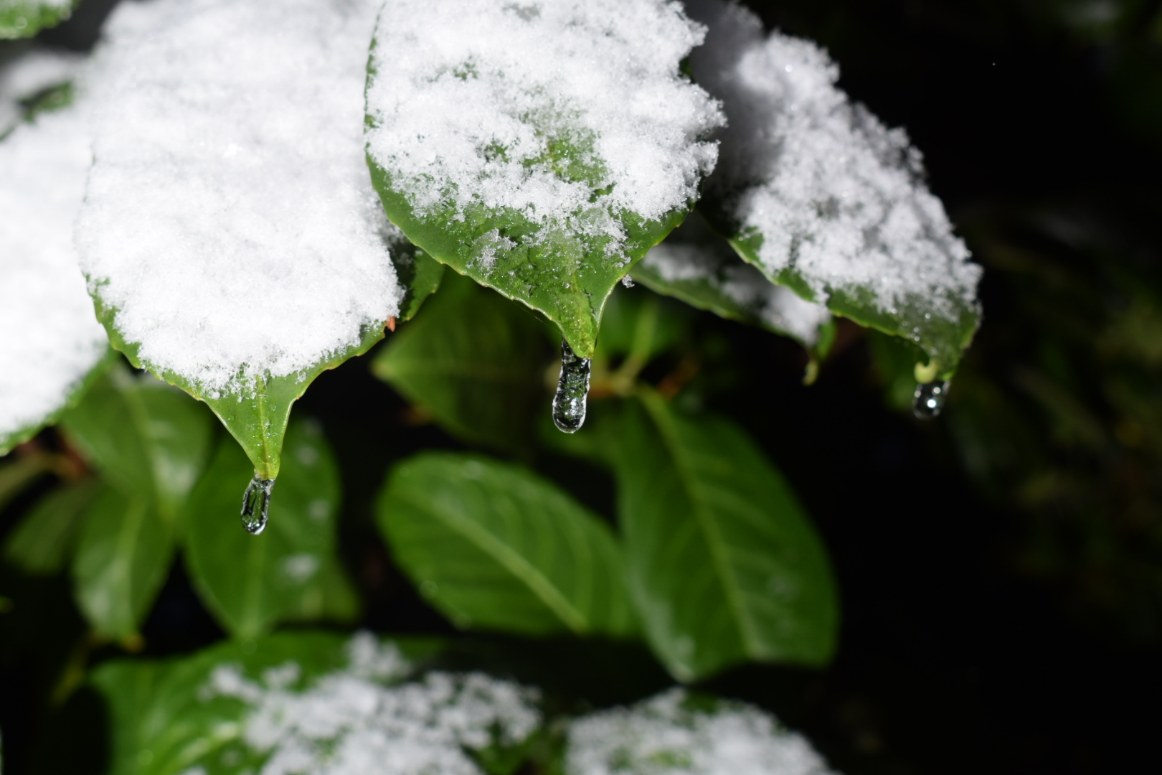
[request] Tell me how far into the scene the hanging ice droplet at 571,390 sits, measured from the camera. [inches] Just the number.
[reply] 5.5
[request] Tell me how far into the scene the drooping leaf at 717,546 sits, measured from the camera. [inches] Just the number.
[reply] 9.1
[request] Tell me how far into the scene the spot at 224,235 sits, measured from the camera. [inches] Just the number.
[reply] 5.3
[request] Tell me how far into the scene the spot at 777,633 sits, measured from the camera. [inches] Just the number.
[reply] 8.8
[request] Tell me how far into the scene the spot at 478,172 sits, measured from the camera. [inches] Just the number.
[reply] 5.2
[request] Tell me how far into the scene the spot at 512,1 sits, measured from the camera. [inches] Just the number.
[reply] 5.6
